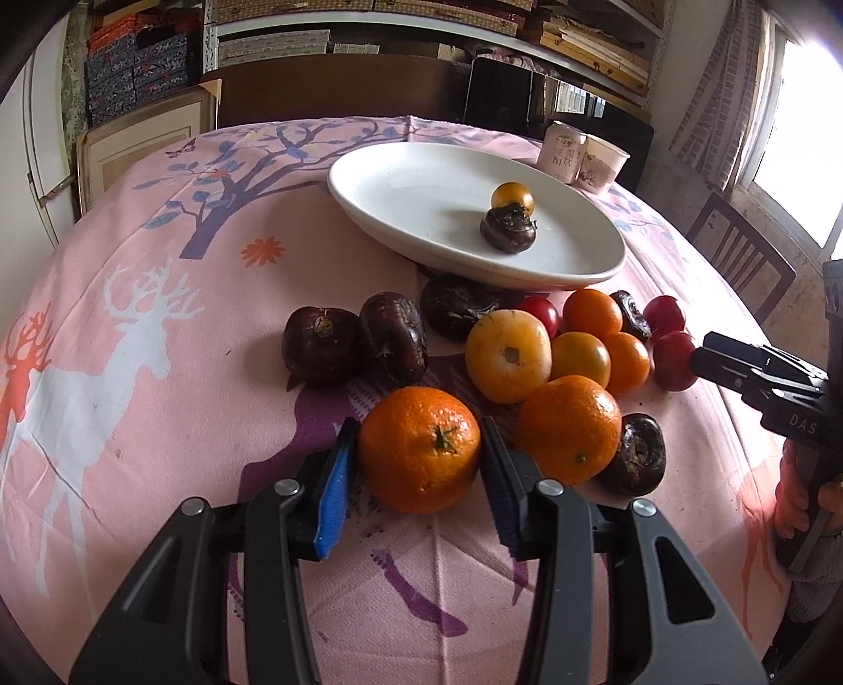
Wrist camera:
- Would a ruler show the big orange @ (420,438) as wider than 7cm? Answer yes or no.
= No.
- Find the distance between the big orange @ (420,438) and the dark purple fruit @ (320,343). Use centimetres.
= 6.7
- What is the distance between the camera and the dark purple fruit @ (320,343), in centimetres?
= 13.8
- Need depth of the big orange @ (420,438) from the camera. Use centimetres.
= 9.5
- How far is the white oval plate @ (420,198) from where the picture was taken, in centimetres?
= 26.8
